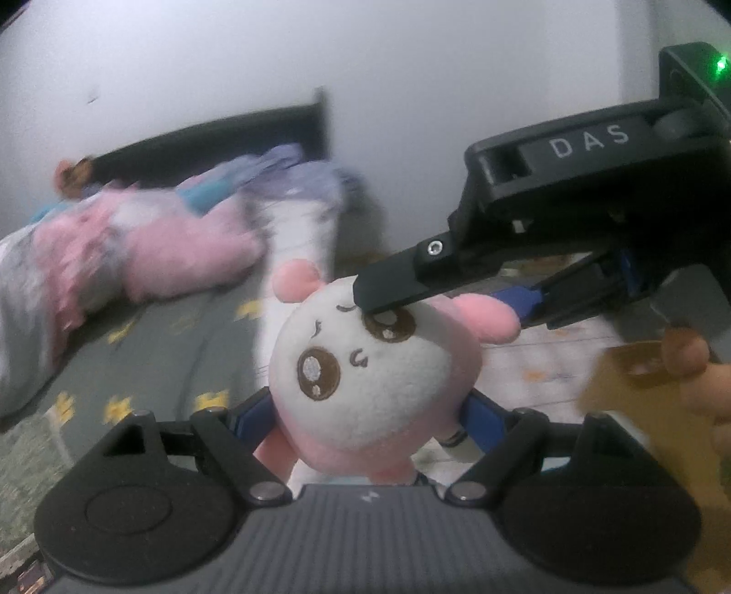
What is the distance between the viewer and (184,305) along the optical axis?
2.243ft

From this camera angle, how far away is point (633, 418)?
29.7 centimetres

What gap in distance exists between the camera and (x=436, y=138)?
5.458 ft

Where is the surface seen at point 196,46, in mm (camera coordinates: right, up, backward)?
(-950, 1440, -1255)

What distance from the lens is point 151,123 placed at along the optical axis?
4.777 feet

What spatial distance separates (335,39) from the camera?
1.331 metres

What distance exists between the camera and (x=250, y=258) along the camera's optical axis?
2.522 ft

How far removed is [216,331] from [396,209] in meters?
1.505

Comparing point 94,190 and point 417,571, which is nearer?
point 417,571

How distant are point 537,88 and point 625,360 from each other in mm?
1813

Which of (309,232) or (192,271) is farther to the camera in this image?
(309,232)

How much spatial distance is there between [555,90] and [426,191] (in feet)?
3.333

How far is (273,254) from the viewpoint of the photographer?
85.7 centimetres

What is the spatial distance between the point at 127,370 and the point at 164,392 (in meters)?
0.137

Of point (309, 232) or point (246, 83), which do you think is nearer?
point (309, 232)

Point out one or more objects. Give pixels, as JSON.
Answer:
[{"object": "round pink-and-white plush toy", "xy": [366, 379]}]

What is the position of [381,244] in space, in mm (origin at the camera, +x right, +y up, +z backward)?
(73, 389, -2015)

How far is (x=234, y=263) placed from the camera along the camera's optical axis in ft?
2.389
